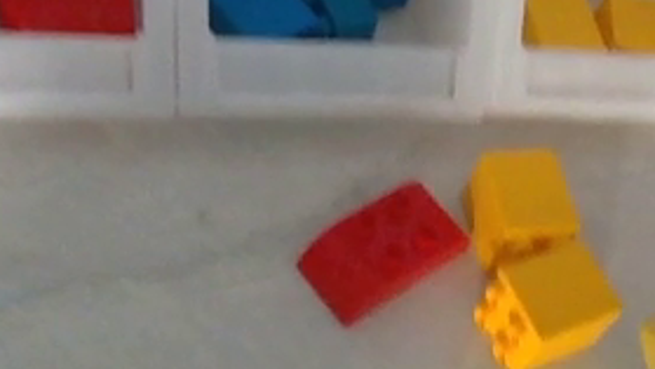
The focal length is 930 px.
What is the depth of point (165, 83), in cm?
33.0
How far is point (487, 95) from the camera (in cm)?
37.1
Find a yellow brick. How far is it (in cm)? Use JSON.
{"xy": [637, 19], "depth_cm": 42.3}
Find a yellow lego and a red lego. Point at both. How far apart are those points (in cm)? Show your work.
Yellow lego: at (548, 304), depth: about 33.3 cm
Red lego: at (381, 250), depth: about 33.9 cm
Difference across the image: about 6.4 cm
Depth difference = 33.9 - 33.3 = 0.6 cm
Distance = sqrt(difference across the image^2 + depth difference^2) = sqrt(6.4^2 + 0.6^2) = 6.4 cm
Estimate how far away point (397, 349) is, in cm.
34.3
